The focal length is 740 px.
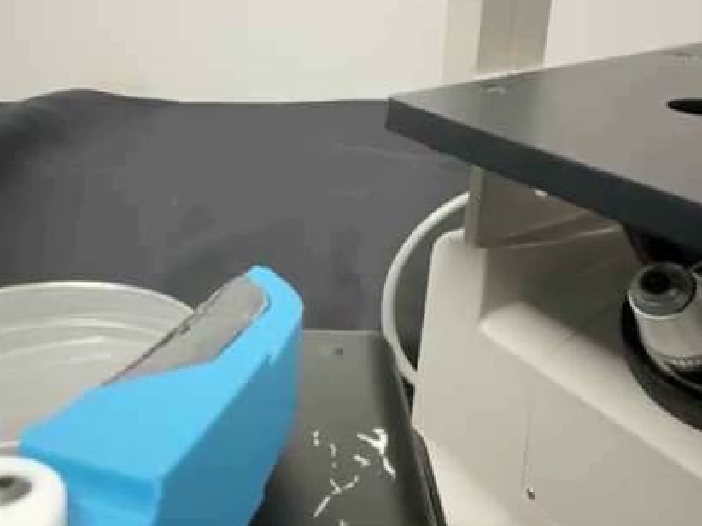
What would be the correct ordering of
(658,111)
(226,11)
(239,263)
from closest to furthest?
(658,111) < (239,263) < (226,11)

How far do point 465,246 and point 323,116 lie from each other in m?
0.665

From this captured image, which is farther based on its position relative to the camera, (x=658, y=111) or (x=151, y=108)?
(x=151, y=108)

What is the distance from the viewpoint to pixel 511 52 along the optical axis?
32.9 centimetres

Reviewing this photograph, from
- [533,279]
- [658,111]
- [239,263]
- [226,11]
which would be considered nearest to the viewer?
[658,111]

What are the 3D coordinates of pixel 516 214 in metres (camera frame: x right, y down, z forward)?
(0.064, -0.019, 0.296)

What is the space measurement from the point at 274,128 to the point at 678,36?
1.589 ft

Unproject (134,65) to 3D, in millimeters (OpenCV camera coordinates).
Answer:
(-295, -269, 977)

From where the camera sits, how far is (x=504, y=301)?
30.4cm

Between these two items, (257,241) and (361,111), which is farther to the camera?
(361,111)

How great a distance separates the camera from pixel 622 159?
0.201 meters

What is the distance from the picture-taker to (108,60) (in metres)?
0.975

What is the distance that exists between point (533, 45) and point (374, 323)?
213mm

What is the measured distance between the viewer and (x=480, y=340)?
299 millimetres

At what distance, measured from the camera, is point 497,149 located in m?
0.222

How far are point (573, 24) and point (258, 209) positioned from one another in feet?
1.590

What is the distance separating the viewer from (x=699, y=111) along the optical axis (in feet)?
0.839

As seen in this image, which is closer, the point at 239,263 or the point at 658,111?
the point at 658,111

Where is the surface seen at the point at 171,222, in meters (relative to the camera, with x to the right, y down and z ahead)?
(-0.153, -0.034, 0.622)

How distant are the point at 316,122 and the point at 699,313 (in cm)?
73.1

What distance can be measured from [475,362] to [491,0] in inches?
5.88

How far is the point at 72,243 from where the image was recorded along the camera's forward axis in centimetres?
58.1

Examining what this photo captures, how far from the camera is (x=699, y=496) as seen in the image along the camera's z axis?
0.230 metres
